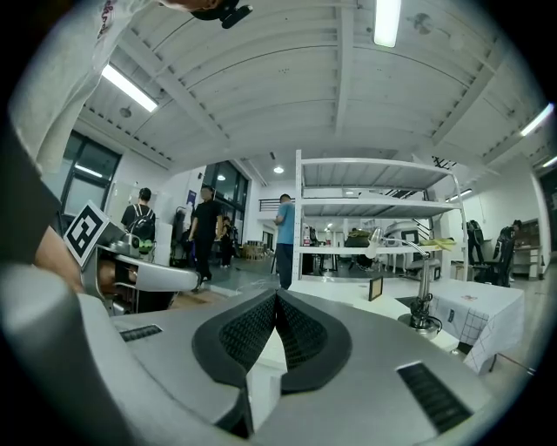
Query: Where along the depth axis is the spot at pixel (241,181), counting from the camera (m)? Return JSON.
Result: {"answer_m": 6.28}
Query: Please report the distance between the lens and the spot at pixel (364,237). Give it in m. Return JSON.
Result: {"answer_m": 1.22}
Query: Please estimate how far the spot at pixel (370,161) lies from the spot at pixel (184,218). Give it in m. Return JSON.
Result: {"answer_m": 3.67}
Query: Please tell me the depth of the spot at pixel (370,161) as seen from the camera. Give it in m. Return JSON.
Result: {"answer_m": 1.04}
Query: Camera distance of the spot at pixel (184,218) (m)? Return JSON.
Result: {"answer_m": 2.82}
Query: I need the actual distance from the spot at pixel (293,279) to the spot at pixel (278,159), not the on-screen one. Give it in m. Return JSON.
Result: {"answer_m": 5.18}
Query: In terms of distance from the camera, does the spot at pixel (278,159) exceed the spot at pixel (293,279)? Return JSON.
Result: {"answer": true}
